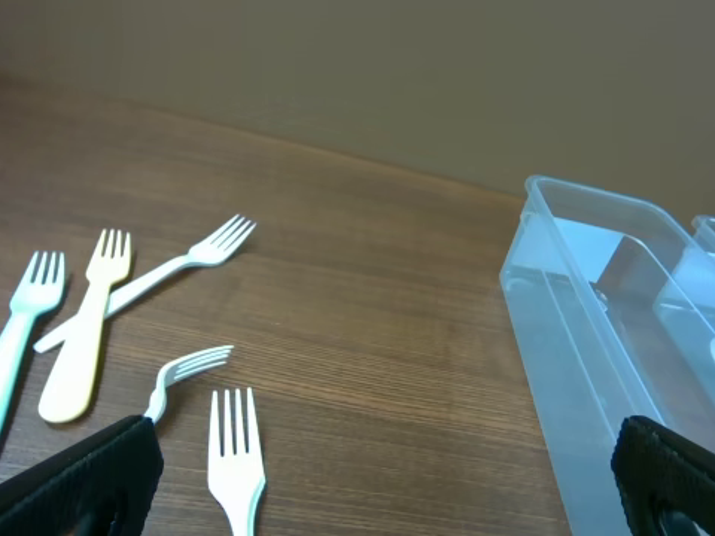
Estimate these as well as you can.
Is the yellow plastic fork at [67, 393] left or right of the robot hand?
For the yellow plastic fork at [67, 393], it's left.
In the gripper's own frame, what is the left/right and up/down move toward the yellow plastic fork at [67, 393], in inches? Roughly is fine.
The gripper should go 7 in to the left and 4 in down.
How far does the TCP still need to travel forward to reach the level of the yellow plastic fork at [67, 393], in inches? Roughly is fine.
5 in ahead.
